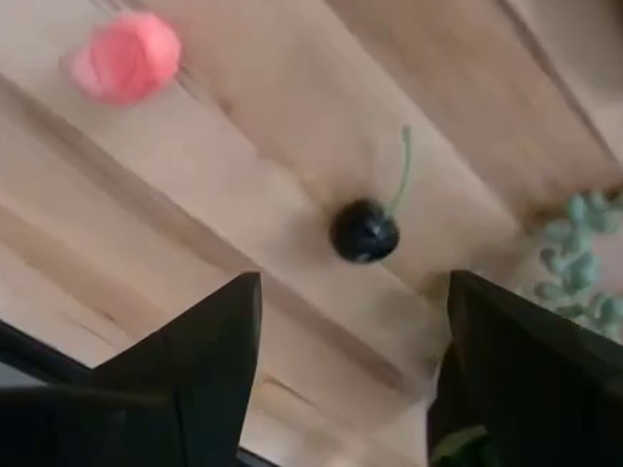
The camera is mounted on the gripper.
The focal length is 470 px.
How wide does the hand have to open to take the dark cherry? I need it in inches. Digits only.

1

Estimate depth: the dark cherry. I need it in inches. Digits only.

7

